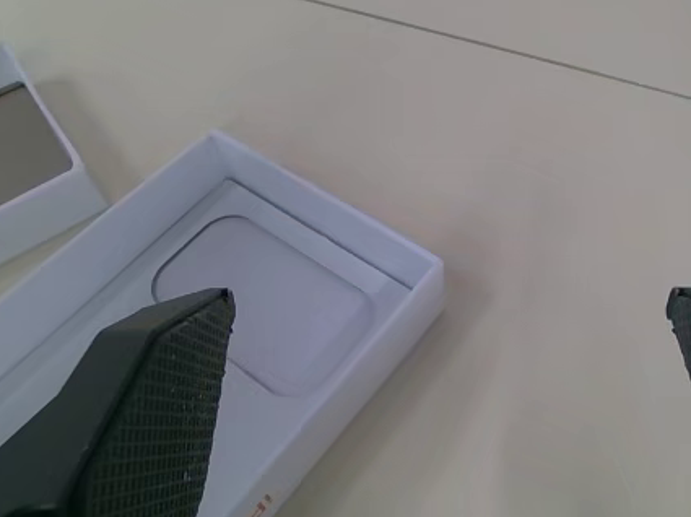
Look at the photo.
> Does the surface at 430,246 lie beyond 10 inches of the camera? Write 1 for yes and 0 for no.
0
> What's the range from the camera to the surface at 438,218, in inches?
It's 8.7 inches away.
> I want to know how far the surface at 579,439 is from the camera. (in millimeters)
Looks like 166 millimeters.
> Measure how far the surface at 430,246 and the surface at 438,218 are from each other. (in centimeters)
Around 1.2 centimeters, point to point.
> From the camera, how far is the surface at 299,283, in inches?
That's 8.3 inches.
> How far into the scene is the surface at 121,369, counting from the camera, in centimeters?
Roughly 7.1 centimeters.
